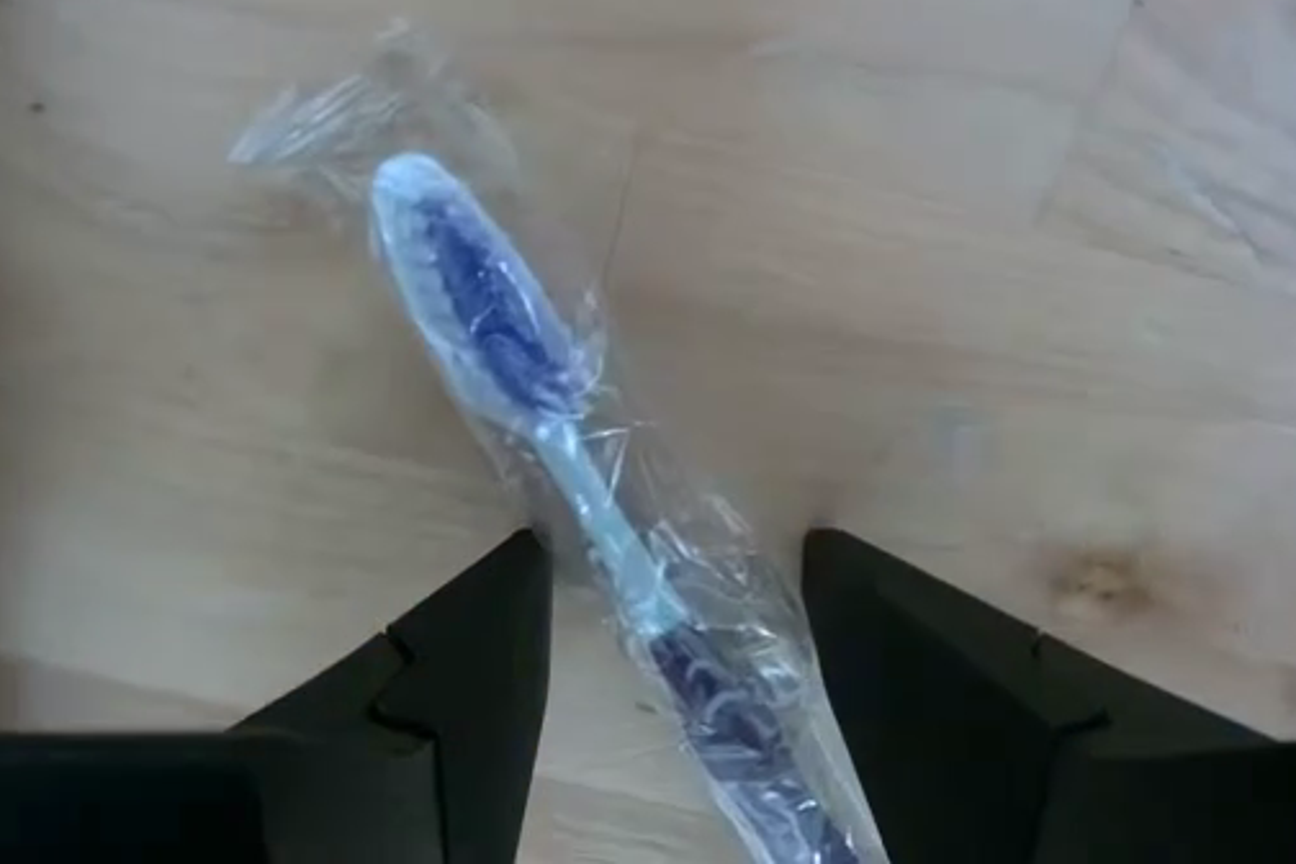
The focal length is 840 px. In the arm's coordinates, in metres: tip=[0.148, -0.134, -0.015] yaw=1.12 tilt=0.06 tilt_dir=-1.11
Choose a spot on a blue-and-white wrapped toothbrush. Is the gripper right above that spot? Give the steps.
Blue-and-white wrapped toothbrush: pixel (543, 415)
Where the gripper would land: (677, 554)
Error right in the picture ≈ -0.017 m
Error up in the picture ≈ 0.021 m
Picture right, in the arm's axes = (cos(yaw), sin(yaw)) = (cos(1.12), sin(1.12)) = (0.436, 0.900)
Picture up, in the arm's axes = (-sin(yaw), cos(yaw)) = (-0.900, 0.436)
Move = error right × picture right + error up × picture up = -0.017 × (0.436, 0.900) + 0.021 × (-0.900, 0.436) = (-0.026, -0.006) m
New position = tip + move = (0.148, -0.134) + (-0.026, -0.006) = (0.122, -0.140) m
Length of the move = √((-0.026)² + (-0.006)²) = 0.027 m
Lined up (within 0.02 m)? 0.027 ≥ 0.02, so no
